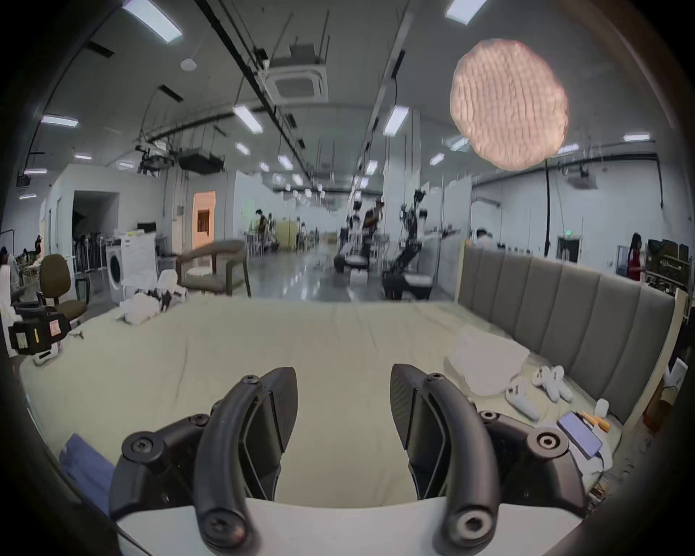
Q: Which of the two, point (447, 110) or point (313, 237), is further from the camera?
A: point (313, 237)
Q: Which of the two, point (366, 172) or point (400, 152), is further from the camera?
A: point (366, 172)
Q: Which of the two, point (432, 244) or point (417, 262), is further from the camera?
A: point (417, 262)
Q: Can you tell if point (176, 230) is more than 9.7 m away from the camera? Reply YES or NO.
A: NO
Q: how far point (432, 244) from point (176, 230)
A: 8.07 m
